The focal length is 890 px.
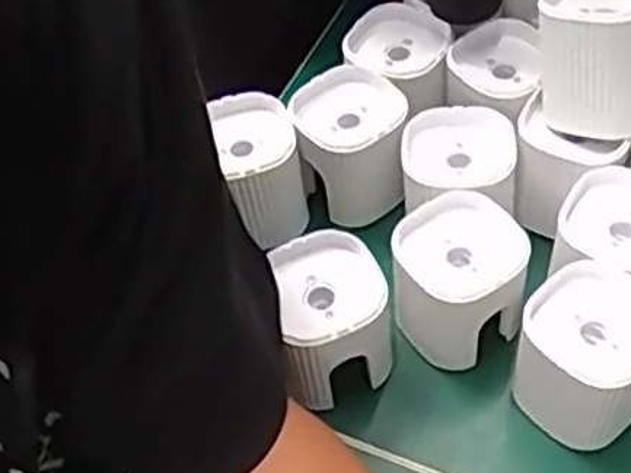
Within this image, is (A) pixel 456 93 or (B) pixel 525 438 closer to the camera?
(B) pixel 525 438

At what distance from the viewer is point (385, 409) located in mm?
413

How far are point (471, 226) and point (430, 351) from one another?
66 mm

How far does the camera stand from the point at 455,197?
40.5 centimetres

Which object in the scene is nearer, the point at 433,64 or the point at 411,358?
the point at 411,358

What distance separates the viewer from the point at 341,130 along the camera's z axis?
0.458 m

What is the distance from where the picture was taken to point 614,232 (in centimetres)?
40.2

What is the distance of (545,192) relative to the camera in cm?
43.2

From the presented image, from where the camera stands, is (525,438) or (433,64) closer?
(525,438)

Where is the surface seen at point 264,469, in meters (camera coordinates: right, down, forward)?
(-0.019, 0.087, 0.331)

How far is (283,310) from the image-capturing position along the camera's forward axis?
14.86 inches

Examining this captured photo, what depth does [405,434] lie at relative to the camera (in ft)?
1.331

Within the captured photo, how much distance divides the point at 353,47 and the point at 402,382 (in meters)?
0.183

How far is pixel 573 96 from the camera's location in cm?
42.8

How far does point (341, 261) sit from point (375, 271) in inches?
0.64

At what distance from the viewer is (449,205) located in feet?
1.330

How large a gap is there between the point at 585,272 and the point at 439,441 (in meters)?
0.101

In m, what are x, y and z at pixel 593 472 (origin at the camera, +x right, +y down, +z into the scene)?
(0.124, 0.105, 0.390)

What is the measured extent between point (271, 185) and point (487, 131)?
0.370 ft

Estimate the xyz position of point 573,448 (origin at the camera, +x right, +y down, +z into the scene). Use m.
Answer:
(0.115, 0.095, 0.393)

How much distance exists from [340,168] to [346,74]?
0.055 metres
